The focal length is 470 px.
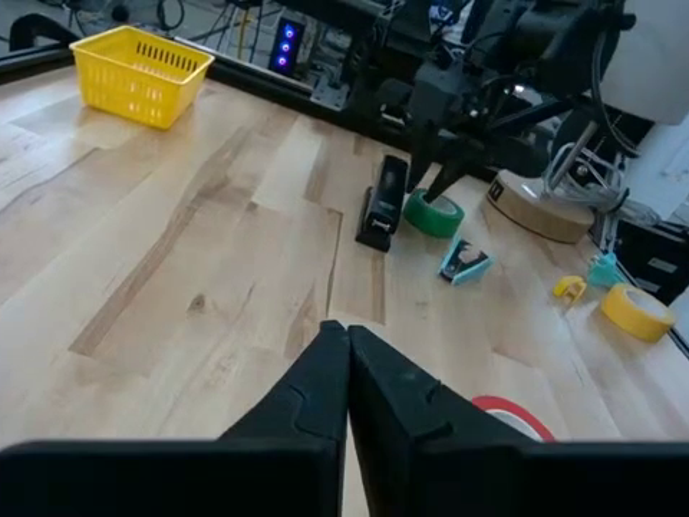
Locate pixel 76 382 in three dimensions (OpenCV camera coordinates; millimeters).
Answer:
(-131, 61, 214)

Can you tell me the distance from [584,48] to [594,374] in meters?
0.256

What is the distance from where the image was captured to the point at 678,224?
0.822m

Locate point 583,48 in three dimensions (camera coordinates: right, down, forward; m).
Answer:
(0.188, -0.166, 0.384)

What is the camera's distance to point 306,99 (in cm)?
69.8

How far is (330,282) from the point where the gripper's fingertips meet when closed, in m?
0.235

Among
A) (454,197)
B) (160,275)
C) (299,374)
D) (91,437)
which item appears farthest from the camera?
(454,197)

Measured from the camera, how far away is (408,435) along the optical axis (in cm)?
6.2

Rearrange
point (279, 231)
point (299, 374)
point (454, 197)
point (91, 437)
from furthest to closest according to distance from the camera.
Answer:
point (454, 197) > point (279, 231) > point (91, 437) > point (299, 374)

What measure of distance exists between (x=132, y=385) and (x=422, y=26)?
0.564m

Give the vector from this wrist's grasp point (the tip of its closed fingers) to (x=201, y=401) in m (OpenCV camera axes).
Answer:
(-0.074, 0.053, 0.123)

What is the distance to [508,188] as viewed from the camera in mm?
643

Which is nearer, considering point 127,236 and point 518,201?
point 127,236

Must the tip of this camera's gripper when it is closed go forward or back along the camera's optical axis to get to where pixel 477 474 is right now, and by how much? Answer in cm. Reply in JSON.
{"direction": "back", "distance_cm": 6.7}

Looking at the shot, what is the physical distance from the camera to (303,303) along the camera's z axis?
12.41 inches

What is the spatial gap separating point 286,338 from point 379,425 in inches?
8.58

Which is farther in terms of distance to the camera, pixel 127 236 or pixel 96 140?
pixel 96 140

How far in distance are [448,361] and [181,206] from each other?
22.7 cm

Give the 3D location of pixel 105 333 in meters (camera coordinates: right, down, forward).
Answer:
(-0.130, 0.041, 0.241)

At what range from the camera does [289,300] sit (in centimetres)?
31.3

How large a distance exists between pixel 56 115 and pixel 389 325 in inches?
13.29

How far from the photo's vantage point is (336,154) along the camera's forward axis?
1.829ft

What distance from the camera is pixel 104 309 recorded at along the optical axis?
0.829ft

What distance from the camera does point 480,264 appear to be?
1.458ft

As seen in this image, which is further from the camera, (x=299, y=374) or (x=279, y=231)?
(x=279, y=231)

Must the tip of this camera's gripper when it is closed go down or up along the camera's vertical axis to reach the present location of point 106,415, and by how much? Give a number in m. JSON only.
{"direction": "down", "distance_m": 0.054}

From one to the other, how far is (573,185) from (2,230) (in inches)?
27.30
